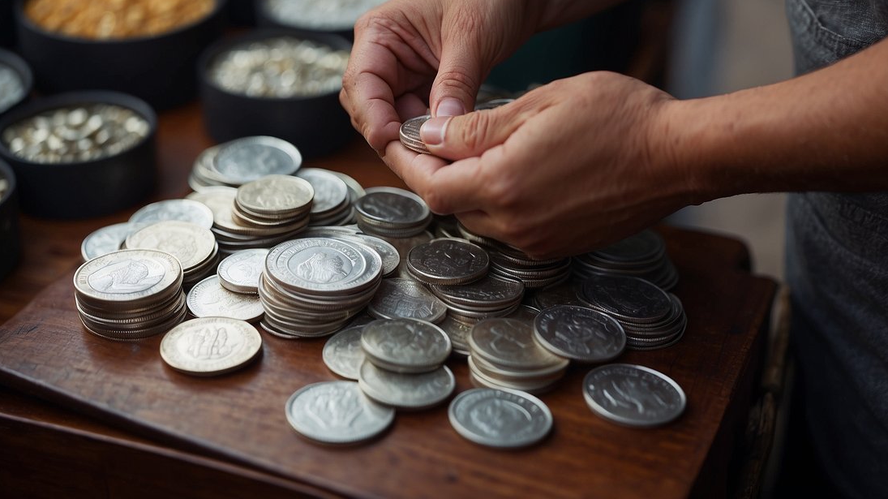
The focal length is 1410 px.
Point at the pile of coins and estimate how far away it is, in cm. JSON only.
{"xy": [120, 1], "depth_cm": 70.4}
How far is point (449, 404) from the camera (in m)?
0.50
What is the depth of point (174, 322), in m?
0.53
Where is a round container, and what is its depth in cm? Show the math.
Pixel: (122, 58)
Edges: (22, 49), (220, 33)
Apparent size = √((220 − 22)² + (49 − 33)²) = 199 px
Actual size ≈ 9.6 cm
Depth = focal length × actual size ÷ apparent size = 1410 × 9.6 ÷ 199 = 68.0 cm
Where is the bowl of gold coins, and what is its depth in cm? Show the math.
Pixel: (120, 26)
Edges: (18, 32), (225, 19)
Apparent size = √((225 − 18)² + (32 − 19)²) = 207 px
Actual size ≈ 10.2 cm
Depth = focal length × actual size ÷ apparent size = 1410 × 10.2 ÷ 207 = 69.5 cm
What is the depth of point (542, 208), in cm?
50.9
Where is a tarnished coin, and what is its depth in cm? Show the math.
Pixel: (336, 414)
Edges: (286, 407), (392, 419)
Apparent size = √((392 − 286)² + (419 − 407)²) = 107 px
Actual size ≈ 3.8 cm
Depth = focal length × actual size ÷ apparent size = 1410 × 3.8 ÷ 107 = 50.1 cm
